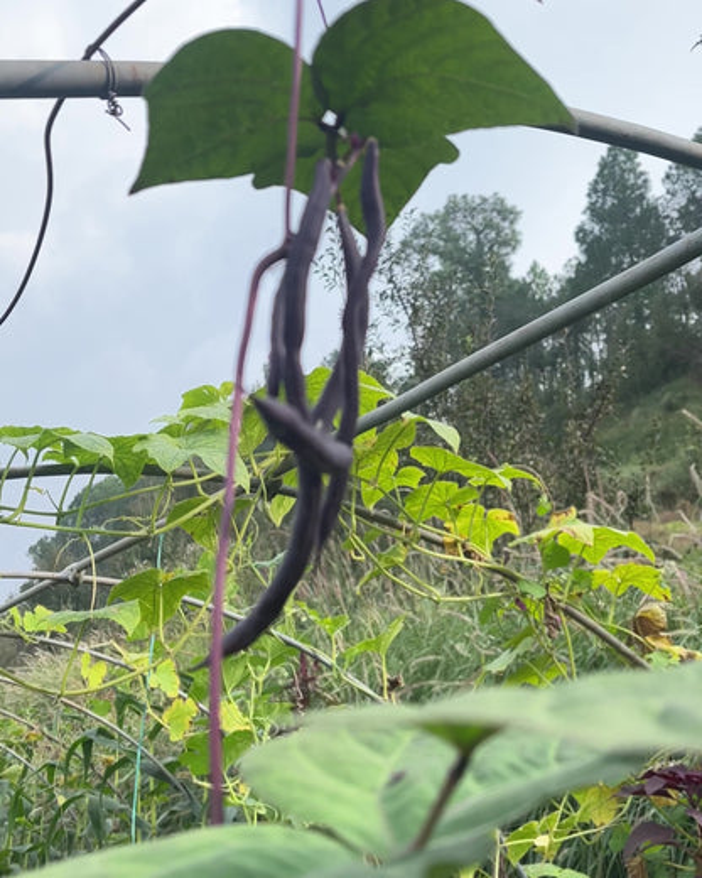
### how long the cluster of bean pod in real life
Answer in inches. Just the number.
7.1

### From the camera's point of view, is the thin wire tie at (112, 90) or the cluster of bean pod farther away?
thin wire tie

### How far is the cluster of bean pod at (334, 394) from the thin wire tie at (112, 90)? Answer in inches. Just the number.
16.9

